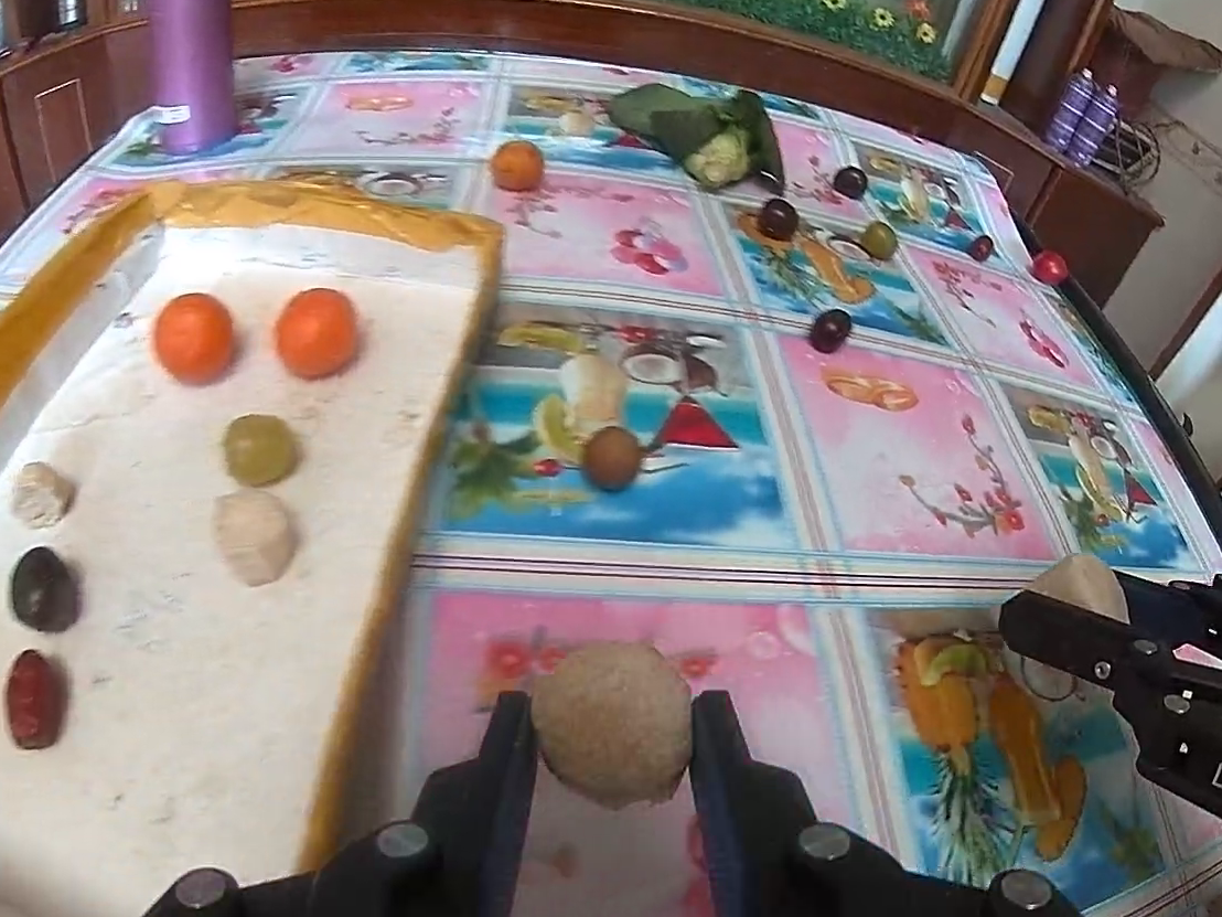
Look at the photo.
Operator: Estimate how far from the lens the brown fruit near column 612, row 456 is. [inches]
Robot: 8.8 inches
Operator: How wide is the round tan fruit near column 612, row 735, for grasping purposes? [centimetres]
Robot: 2.7 centimetres
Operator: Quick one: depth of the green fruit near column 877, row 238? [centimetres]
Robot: 38.8 centimetres
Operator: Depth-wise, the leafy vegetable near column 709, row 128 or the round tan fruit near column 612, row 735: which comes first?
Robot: the round tan fruit
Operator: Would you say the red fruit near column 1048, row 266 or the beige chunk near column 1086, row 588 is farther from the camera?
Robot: the red fruit
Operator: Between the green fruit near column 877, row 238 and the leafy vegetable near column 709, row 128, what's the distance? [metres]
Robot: 0.131 metres
